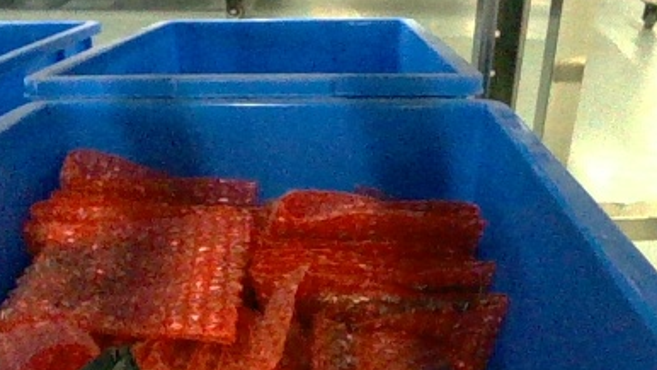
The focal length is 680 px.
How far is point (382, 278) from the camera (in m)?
0.414
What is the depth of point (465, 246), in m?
0.443
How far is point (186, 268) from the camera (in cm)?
39.5
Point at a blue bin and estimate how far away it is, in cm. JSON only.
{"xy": [247, 60], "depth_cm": 94.7}
